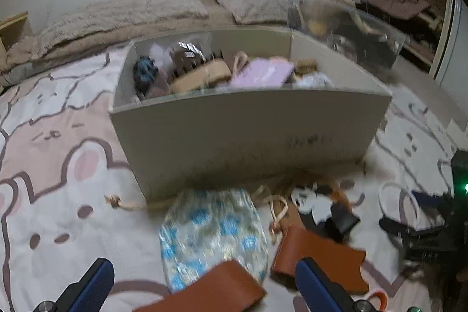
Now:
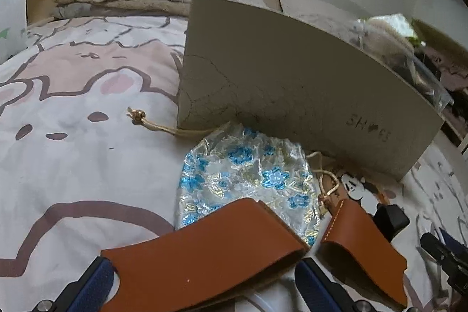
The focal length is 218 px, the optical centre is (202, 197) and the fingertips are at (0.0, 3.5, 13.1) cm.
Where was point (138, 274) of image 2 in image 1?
out of view
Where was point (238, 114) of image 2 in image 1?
[187, 180]
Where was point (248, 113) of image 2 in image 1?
[195, 175]
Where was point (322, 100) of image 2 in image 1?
[253, 143]
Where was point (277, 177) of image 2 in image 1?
[231, 224]
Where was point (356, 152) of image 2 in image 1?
[304, 161]
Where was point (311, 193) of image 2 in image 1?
[258, 232]
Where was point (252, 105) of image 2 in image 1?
[196, 169]
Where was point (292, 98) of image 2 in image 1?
[227, 155]
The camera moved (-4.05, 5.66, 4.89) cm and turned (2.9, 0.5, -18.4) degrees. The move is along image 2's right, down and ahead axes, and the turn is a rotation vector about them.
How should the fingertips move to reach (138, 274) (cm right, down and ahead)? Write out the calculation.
In image 1: out of view, so can't triangulate
Depth by eye ~ 9.8 cm
Right of the camera ~ -3.1 cm
Down from the camera ~ 3.7 cm
Offset = (right, down, depth) - fingertips = (-3.1, 3.7, 9.8) - (0.0, 3.5, 13.1) = (-3.1, 0.2, -3.3) cm
Between the fingers? maybe
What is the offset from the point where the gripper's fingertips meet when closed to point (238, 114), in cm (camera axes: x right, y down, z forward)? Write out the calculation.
In image 1: (187, 180)
Lens distortion: small
Without the rotation = (187, 180) rotated by (-2.9, -0.5, 18.4) degrees = (190, 187)
Parallax in y = 187 - 114 = 73 px
Pixels from centre = 187 - 197 = -10 px
Depth = (focal length * move down - pixels from centre * move ahead) / parallax = (218 * 5.66 - (-10) * 4.89) / 73 = (1233.88 - (-48.9)) / 73 = 1282.78 / 73 = 17.6 cm
Right of the camera ~ 3.0 cm
Down from the camera ~ -7.1 cm
Offset = (right, down, depth) - fingertips = (3.0, -7.1, 17.6) - (0.0, 3.5, 13.1) = (3.0, -10.6, 4.5) cm
Between the fingers? no
